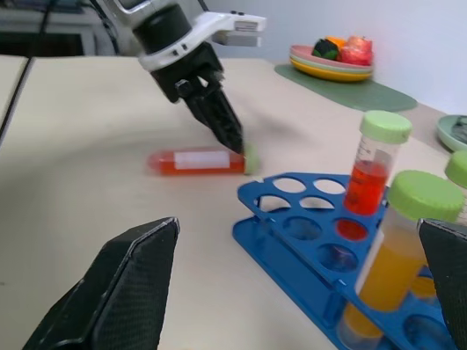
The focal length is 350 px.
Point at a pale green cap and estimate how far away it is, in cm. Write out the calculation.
Pixel: (383, 127)
Edges: (362, 121), (408, 132)
Apparent span = sqrt((408 - 362)**2 + (132 - 121)**2) = 47 px
Actual span ~ 3.1 cm
Depth = focal length * actual span / apparent span = 350 * 3.1 / 47 = 23.1 cm
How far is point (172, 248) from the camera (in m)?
0.09
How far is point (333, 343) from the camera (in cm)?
22.5
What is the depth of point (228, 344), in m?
0.22
